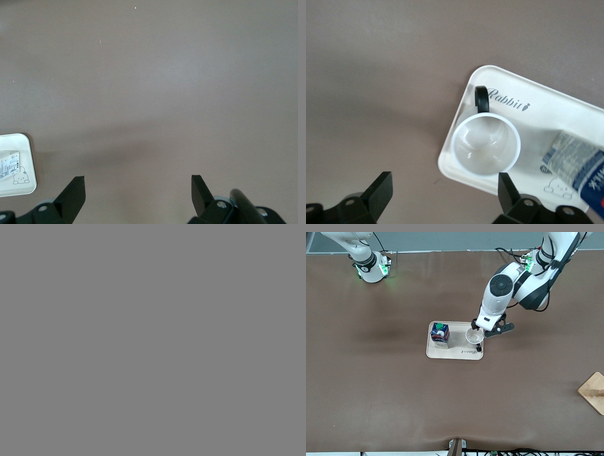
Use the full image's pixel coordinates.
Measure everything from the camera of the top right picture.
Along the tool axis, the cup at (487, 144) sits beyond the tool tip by 168 mm.
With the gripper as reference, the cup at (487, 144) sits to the right.
